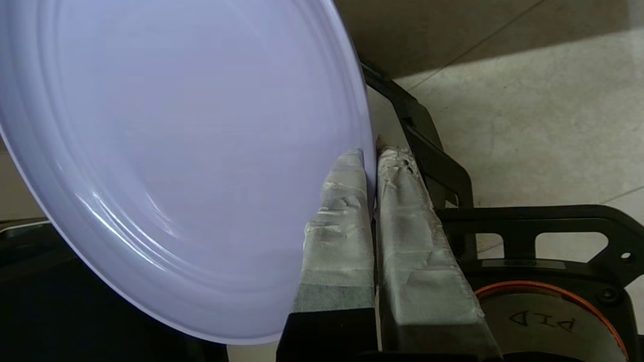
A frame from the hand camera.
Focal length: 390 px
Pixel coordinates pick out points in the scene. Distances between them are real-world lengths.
### Checking: how far is pixel (509, 82) from pixel (454, 11)?
14.1 cm

### Along the viewing direction, how far away is pixel (487, 77)?
61.1 cm

### how much further is pixel (412, 37) than pixel (555, 11) from the cam
8.5 cm

### Measure how far pixel (552, 128) and pixel (412, 37) are from each other.
26.9 cm

### Guess how far pixel (509, 82) is from the lens.
60.2 cm

### Please report the distance between the lens and pixel (454, 11).
58.7 cm

